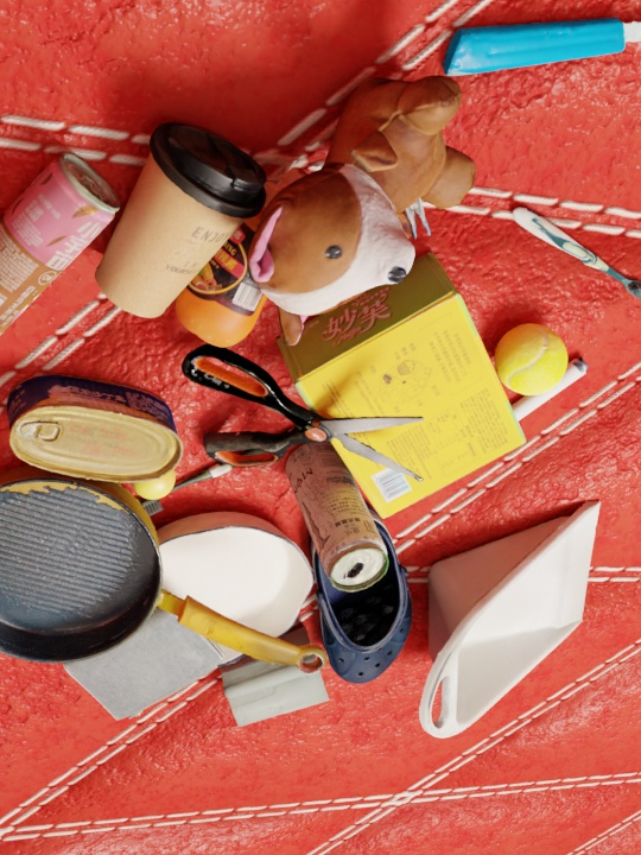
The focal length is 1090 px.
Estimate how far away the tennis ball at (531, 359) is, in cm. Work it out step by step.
Edges: (493, 359), (569, 359)
Real size across the line of sight ≈ 6.9 cm
Size in the image = 569 - 493 = 76 px
Distance from the camera = focal length * real size / size in the image = 1090 * 6.9 / 76 = 99.0 cm
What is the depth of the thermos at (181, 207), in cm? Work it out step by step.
Edges: (218, 135), (142, 318)
Real size across the line of sight ≈ 14.5 cm
Size in the image = sqrt((218 - 142)^2 + (318 - 135)^2) = 198 px
Distance from the camera = focal length * real size / size in the image = 1090 * 14.5 / 198 = 79.8 cm
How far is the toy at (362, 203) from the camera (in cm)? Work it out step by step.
Edges: (458, 86), (279, 318)
Real size across the line of sight ≈ 21.1 cm
Size in the image = sqrt((458 - 279)^2 + (318 - 86)^2) = 293 px
Distance from the camera = focal length * real size / size in the image = 1090 * 21.1 / 293 = 78.5 cm
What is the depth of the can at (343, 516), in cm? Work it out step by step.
Edges: (310, 442), (366, 588)
Real size across the line of sight ≈ 14.3 cm
Size in the image = sqrt((366 - 310)^2 + (588 - 442)^2) = 156 px
Distance from the camera = focal length * real size / size in the image = 1090 * 14.3 / 156 = 99.9 cm
